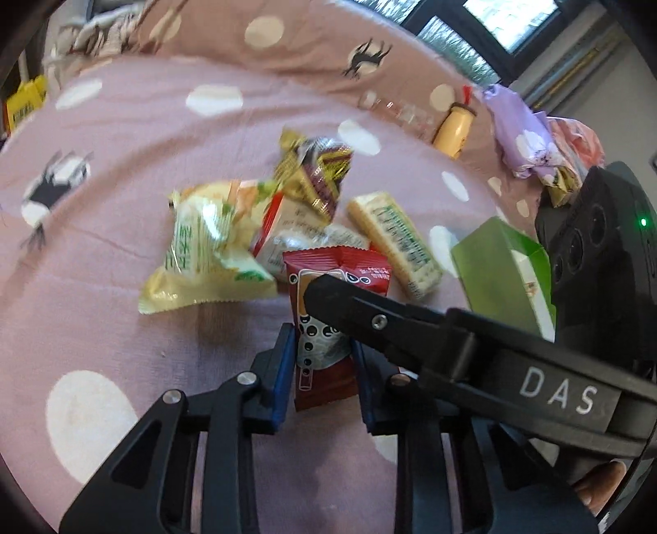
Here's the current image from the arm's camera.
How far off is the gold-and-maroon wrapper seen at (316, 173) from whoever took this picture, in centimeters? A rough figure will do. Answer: 16 centimeters
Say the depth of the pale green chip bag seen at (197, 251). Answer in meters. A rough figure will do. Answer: 0.11 meters
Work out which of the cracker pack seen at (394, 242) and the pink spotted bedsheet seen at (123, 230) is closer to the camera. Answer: the pink spotted bedsheet
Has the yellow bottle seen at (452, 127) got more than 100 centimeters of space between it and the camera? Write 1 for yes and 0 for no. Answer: 0
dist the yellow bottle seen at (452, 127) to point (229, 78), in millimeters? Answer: 453 millimeters
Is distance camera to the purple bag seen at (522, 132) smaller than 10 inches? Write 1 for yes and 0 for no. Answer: 0
